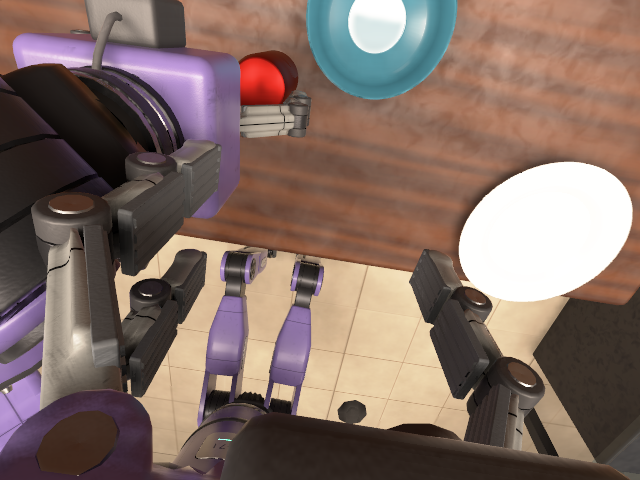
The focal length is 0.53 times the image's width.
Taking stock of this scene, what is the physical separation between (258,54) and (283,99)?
5.2 cm

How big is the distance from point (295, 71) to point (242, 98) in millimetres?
105

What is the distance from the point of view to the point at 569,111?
48.3cm

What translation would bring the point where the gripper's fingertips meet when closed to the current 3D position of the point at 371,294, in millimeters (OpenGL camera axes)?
(246, -250, -1493)

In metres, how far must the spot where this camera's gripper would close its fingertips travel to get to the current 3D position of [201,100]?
0.087

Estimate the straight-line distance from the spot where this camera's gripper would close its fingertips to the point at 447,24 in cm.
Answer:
38.7

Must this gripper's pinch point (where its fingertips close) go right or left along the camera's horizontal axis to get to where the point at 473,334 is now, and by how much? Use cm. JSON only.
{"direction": "right", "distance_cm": 5.4}

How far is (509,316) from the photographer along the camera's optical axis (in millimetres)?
1663

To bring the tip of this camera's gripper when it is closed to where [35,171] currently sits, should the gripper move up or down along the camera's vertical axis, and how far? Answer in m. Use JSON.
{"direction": "up", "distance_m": 0.024}

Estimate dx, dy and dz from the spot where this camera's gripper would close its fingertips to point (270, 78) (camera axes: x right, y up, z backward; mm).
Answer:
(-52, 186, -229)

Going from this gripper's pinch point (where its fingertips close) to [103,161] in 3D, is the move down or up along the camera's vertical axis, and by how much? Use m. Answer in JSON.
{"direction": "up", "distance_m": 0.036}

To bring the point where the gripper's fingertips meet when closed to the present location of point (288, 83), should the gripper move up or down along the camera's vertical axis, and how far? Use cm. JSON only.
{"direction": "up", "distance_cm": 18.6}

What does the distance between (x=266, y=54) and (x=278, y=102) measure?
0.051 meters

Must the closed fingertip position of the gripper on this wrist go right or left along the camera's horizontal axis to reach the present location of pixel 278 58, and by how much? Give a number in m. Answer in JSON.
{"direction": "left", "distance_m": 0.046}

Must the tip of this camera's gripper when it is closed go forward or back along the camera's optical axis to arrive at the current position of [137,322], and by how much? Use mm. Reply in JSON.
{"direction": "back", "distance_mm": 30}

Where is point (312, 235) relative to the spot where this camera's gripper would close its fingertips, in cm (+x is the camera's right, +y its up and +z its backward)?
(-1.1, 1.6, -45.3)

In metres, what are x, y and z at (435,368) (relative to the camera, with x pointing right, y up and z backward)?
(0.622, -0.692, -1.872)

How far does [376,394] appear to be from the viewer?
6.594 ft

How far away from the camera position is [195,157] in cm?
12.2

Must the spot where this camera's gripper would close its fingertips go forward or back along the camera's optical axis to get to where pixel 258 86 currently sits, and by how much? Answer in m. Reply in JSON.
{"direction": "forward", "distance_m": 0.234}
